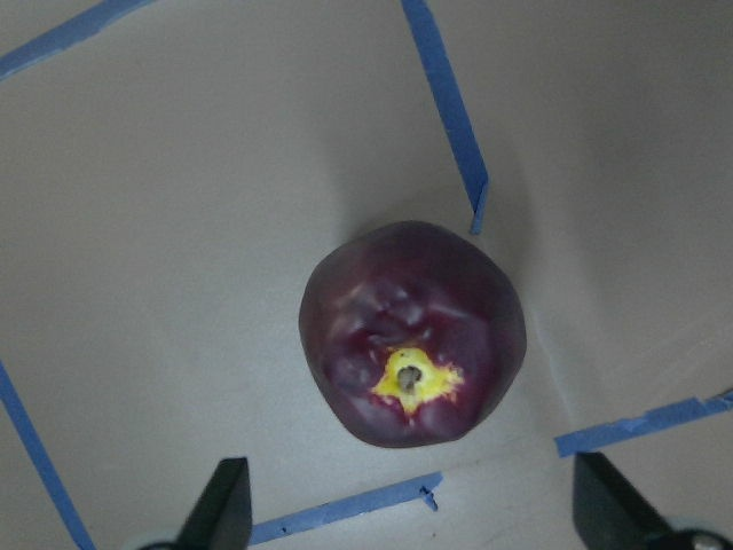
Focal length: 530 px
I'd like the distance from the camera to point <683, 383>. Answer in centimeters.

Around 21.5 cm.

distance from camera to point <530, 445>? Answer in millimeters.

Around 228 mm.

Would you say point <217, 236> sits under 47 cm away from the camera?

Yes.

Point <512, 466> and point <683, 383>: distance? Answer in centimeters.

Around 7.8 cm.

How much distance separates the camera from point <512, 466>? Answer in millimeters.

Around 231 mm.

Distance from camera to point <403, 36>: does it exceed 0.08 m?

Yes.

